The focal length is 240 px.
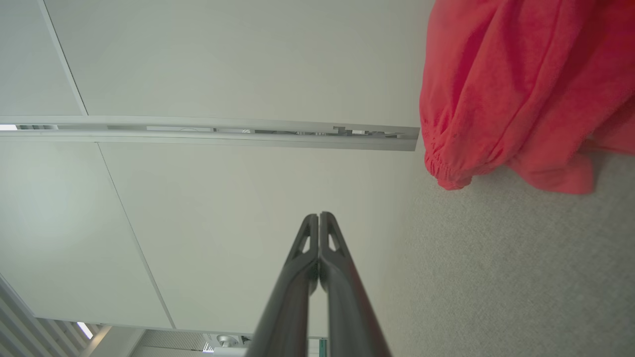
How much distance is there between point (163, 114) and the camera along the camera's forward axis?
712mm

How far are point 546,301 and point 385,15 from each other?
66.6cm

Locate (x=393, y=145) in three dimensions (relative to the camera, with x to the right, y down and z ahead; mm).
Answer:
(231, -161, 741)

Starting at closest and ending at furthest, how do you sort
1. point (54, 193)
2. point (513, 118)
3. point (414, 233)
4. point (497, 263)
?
point (513, 118)
point (497, 263)
point (414, 233)
point (54, 193)

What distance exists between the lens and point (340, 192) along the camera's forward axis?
0.811 m

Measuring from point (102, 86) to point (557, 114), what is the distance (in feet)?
3.184

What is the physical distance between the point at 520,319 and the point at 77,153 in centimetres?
115.4

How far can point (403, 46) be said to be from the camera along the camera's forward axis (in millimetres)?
613

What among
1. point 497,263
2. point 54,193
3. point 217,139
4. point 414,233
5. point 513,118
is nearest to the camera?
point 513,118

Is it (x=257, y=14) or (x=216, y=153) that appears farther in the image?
(x=216, y=153)

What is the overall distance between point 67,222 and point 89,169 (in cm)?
29.1

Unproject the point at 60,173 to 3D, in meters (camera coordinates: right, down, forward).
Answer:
(-0.900, -0.087, 0.824)

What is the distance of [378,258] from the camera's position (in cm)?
93.1

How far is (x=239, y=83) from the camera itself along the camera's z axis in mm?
665

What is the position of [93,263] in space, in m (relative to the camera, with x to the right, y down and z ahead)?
(-0.958, 0.281, 1.014)

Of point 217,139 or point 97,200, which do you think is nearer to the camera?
point 217,139

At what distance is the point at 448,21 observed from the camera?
0.186 meters

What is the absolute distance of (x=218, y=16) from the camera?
0.591 metres

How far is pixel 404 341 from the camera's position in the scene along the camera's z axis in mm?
382

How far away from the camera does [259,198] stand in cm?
83.1

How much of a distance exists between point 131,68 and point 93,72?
121mm

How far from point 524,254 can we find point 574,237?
0.037 m

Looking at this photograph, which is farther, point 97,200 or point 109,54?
point 97,200
